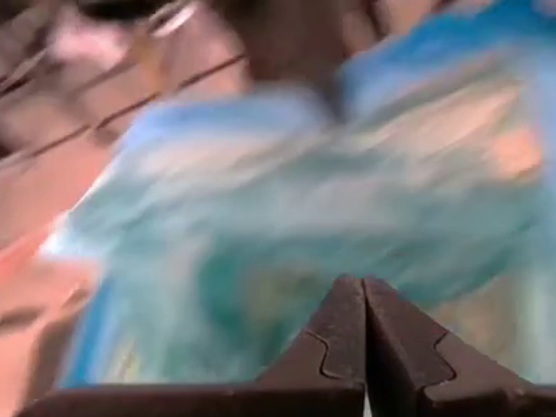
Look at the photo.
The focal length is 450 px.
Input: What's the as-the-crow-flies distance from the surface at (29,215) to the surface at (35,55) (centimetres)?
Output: 95.5 centimetres
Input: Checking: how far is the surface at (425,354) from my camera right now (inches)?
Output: 2.5 inches
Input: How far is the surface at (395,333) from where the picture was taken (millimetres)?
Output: 72 millimetres
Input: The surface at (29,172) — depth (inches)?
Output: 131.0 inches
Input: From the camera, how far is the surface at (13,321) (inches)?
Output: 91.4 inches
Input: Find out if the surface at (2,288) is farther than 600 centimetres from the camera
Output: No
